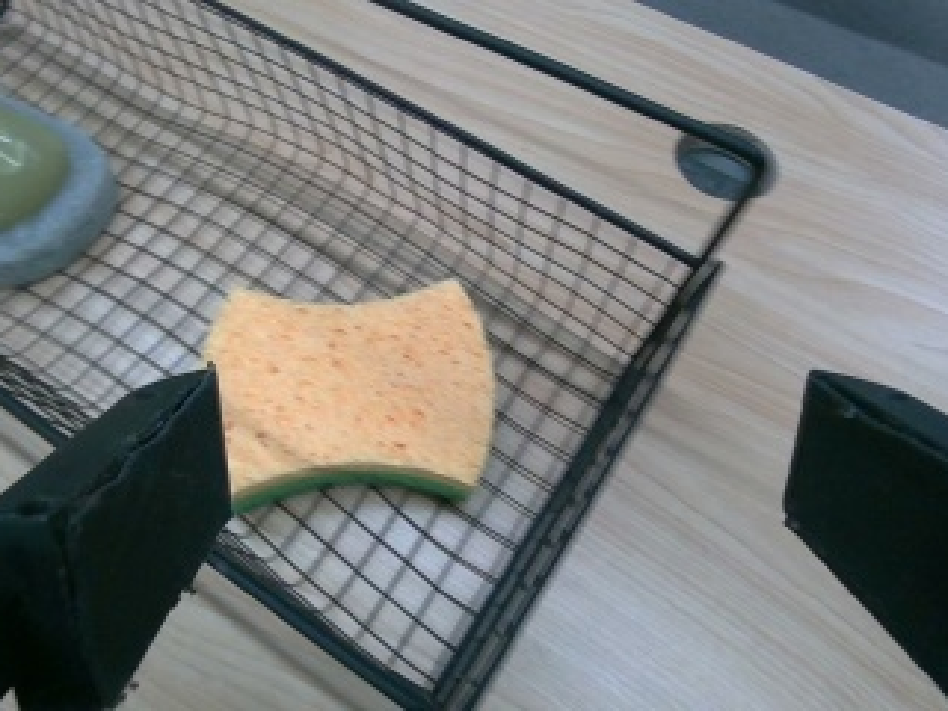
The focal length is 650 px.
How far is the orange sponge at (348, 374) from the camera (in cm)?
22.7
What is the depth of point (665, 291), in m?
0.27
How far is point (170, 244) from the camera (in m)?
0.27
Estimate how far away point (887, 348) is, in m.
0.27
